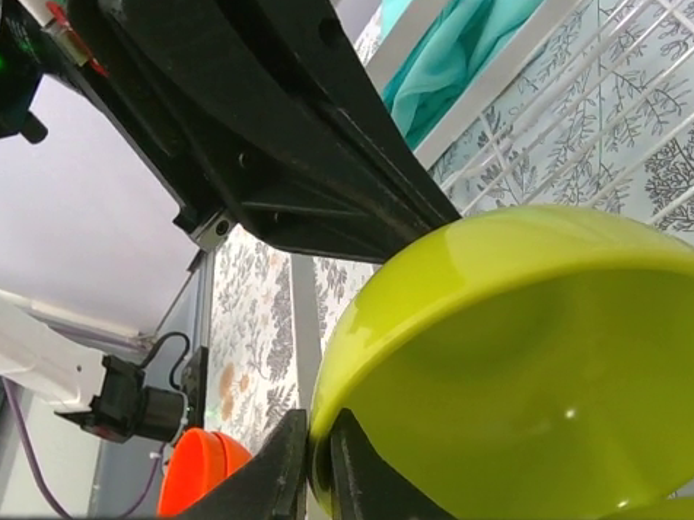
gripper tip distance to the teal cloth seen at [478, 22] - 33 cm
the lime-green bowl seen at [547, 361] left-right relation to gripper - Right
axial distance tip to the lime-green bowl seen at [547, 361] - 3 cm
